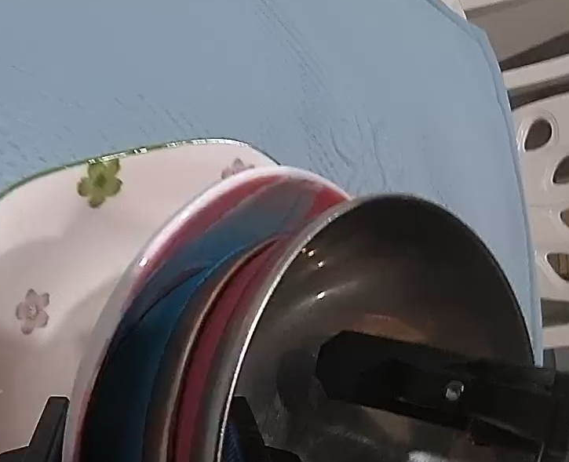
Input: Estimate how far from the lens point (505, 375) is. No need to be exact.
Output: Maybe 11 centimeters.
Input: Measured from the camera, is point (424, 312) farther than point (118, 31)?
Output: Nope.
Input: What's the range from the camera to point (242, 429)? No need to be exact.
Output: It's 10 centimeters away.
